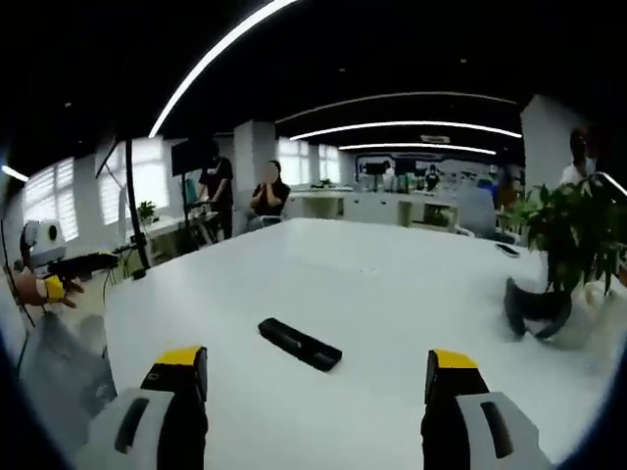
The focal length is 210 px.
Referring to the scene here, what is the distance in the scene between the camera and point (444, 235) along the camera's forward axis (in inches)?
31.85

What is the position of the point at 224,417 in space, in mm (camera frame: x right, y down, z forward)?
(-107, 200, 169)

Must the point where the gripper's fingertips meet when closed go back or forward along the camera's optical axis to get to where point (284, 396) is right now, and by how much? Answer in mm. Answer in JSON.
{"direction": "forward", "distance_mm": 82}

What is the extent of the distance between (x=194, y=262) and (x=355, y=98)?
3.67m

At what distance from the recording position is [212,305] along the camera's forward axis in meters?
0.41

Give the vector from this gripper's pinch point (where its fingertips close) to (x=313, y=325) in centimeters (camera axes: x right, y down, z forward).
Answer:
(-1.2, 7.5, 21.7)

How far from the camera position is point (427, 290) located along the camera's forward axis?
1.362 ft

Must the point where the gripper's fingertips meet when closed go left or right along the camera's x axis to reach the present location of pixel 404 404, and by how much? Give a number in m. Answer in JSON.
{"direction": "right", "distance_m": 0.095}

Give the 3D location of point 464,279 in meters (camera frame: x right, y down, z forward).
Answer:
(0.392, 0.076, 0.433)

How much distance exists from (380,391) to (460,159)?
5.43 meters

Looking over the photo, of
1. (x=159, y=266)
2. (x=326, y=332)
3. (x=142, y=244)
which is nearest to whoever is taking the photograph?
(x=326, y=332)

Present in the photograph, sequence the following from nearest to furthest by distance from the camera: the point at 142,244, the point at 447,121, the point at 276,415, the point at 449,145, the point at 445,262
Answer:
the point at 276,415, the point at 445,262, the point at 142,244, the point at 447,121, the point at 449,145

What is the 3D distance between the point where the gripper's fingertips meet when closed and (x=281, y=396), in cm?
15.9

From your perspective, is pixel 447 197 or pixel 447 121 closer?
pixel 447 197

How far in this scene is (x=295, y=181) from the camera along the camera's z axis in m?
4.84

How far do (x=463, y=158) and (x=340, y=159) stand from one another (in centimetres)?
325.9

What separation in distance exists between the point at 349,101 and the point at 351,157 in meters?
2.18

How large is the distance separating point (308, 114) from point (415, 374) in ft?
14.59

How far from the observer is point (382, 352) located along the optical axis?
0.879 ft

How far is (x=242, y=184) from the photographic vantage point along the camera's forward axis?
368.3 centimetres

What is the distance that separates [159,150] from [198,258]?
12.003 feet

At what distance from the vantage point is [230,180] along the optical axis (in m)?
2.35

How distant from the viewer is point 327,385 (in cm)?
22.5

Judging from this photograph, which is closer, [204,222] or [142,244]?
[142,244]

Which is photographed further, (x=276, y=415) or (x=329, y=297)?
(x=329, y=297)

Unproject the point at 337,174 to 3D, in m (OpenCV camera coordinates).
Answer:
(0.598, -1.974, 5.115)

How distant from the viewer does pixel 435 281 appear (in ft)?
1.47
